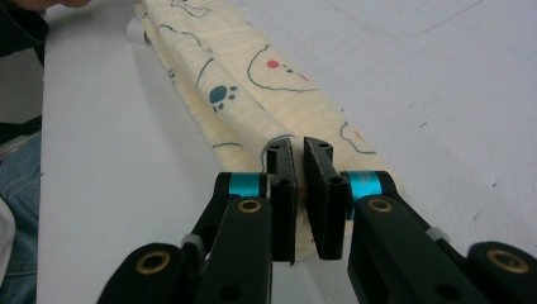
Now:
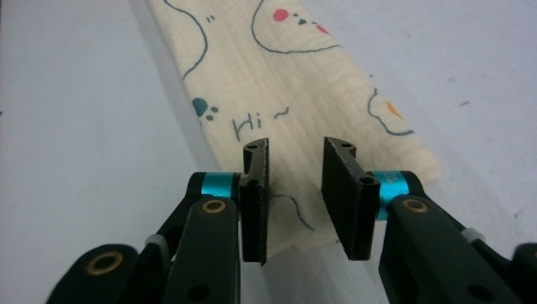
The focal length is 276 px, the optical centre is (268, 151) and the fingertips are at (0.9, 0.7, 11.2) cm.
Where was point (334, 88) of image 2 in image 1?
[314, 117]
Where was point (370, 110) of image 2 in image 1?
[342, 135]
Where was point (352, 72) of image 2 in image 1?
[328, 108]
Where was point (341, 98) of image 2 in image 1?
[319, 124]
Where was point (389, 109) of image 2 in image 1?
[357, 136]
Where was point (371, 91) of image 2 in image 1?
[342, 122]
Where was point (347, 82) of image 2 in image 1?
[324, 114]
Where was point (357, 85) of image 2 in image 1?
[332, 117]
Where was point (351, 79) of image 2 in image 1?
[327, 112]
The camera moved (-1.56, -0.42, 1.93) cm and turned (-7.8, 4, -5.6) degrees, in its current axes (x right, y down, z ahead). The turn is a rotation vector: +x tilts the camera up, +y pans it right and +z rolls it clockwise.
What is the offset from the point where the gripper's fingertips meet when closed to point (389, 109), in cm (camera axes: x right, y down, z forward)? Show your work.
Same point in image 1: (357, 136)
Lens distortion: small
With the camera's turn undone = (357, 136) rotated by (7.8, -4, 5.6) degrees = (340, 106)
Disparity in x = 340 - 389 = -49 px
Pixels from centre = 340 - 268 = 72 px
Depth = (focal length * move right - pixels from centre * move ahead) / disparity = (276 * (-1.56) - 72 * 1.93) / (-49) = (-430.56 - 138.96) / (-49) = -569.52 / (-49) = 11.6 cm
Right of the camera = (x - centre x) * depth / focal length = (389 - 268) * 11.6 / 276 = 5.1 cm
Down from the camera = (y - centre y) * depth / focal length = (109 - 151) * 11.6 / 276 = -1.8 cm
From the fingertips = (right, down, depth) - fingertips = (5.1, -1.8, 11.6) - (0.9, 0.7, 11.2) = (4.2, -2.5, 0.4) cm
Between the fingers? no
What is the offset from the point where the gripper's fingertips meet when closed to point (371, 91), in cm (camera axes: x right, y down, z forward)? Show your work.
Same point in image 1: (342, 122)
Lens distortion: small
With the camera's turn undone = (342, 122) rotated by (7.8, -4, 5.6) degrees = (327, 91)
Disparity in x = 327 - 371 = -44 px
Pixels from centre = 327 - 268 = 59 px
Depth = (focal length * move right - pixels from centre * move ahead) / disparity = (276 * (-1.56) - 59 * 1.93) / (-44) = (-430.56 - 113.87) / (-44) = -544.43 / (-44) = 12.4 cm
Right of the camera = (x - centre x) * depth / focal length = (371 - 268) * 12.4 / 276 = 4.6 cm
Down from the camera = (y - centre y) * depth / focal length = (91 - 151) * 12.4 / 276 = -2.7 cm
From the fingertips = (right, down, depth) - fingertips = (4.6, -2.7, 12.4) - (0.9, 0.7, 11.2) = (3.7, -3.4, 1.2) cm
Between the fingers? no
